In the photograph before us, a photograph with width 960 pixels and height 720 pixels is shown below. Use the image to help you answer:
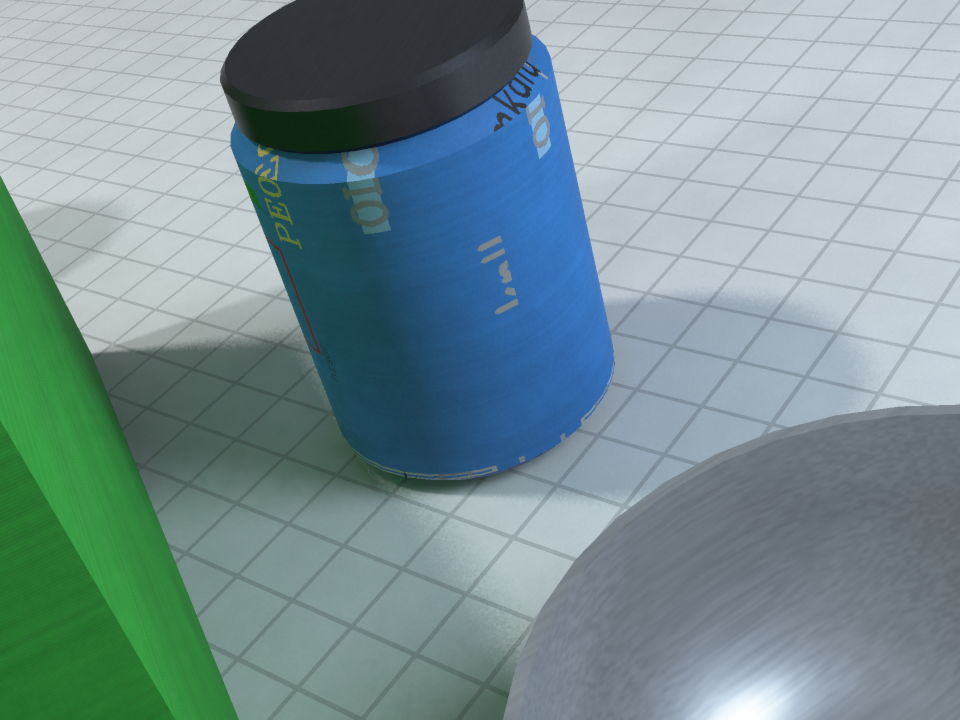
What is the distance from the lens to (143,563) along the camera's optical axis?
273 mm

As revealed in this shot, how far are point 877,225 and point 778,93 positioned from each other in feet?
0.350

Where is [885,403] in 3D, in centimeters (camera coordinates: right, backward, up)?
(11.4, -37.4, -1.2)

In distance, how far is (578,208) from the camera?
370 mm

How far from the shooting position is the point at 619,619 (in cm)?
28.4

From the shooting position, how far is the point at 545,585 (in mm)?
350

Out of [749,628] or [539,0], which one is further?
[539,0]

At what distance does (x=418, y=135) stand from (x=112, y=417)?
162mm

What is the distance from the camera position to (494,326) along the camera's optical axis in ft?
1.159

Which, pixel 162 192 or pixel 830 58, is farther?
pixel 162 192

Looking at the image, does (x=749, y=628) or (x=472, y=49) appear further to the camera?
(x=472, y=49)

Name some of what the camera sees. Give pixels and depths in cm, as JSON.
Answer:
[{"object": "jar", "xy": [425, 226], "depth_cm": 33.2}]

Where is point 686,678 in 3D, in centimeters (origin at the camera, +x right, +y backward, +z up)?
(4.5, -29.0, -6.9)

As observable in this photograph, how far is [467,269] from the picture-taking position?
34.1 cm

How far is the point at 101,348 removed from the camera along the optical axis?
0.495 metres

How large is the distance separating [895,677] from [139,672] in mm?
178

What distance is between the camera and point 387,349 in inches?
14.01

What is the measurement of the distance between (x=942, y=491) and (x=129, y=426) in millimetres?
271
